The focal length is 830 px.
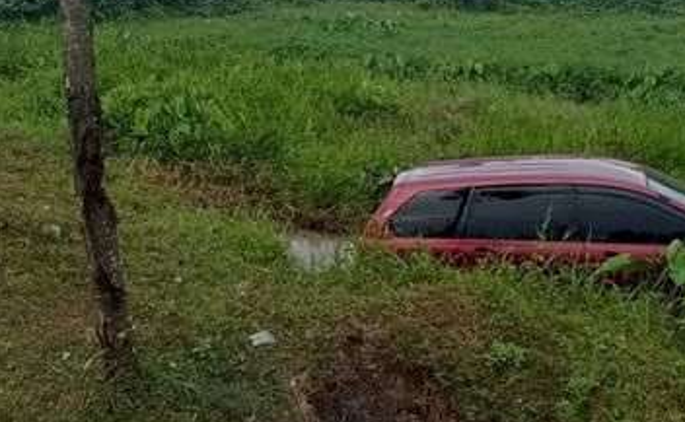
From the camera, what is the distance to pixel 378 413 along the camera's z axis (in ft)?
13.2

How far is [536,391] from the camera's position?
3950mm

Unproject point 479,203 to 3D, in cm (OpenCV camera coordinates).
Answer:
(95, -5, 582)

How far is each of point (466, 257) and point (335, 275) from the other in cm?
94

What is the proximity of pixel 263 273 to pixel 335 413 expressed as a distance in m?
1.79

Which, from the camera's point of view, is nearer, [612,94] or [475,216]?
[475,216]

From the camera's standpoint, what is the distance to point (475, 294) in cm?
477

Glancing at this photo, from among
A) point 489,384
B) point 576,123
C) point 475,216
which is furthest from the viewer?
point 576,123

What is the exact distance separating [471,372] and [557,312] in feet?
3.12

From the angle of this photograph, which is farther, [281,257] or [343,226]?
[343,226]

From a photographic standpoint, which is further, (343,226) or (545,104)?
(545,104)

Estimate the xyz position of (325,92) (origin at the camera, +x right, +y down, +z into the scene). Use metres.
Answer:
(-0.24, -1.66, 11.60)

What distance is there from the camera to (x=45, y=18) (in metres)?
24.6

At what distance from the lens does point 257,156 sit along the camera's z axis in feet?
31.7

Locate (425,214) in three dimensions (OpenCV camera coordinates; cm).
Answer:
(58, 3, 588)

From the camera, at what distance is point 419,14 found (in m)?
33.0

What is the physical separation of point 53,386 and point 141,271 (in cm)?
175

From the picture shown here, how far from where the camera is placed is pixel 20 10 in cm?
2479

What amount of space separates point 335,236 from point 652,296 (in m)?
3.95

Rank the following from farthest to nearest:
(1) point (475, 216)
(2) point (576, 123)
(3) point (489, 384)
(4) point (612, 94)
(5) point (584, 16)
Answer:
(5) point (584, 16), (4) point (612, 94), (2) point (576, 123), (1) point (475, 216), (3) point (489, 384)

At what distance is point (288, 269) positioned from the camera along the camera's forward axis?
5.85 meters

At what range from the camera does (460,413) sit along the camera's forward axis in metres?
3.95

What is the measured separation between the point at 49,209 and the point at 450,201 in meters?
3.42
